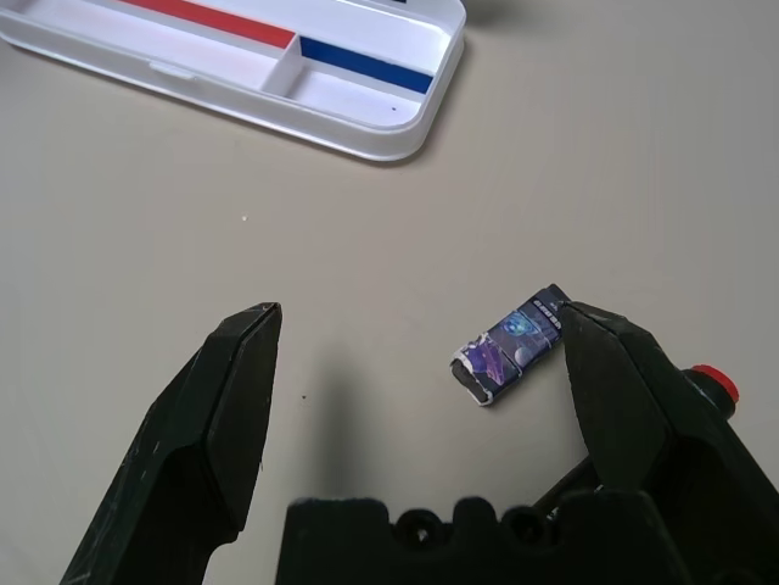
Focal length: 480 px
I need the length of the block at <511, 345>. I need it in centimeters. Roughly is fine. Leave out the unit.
4
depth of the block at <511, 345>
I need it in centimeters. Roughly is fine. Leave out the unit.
15
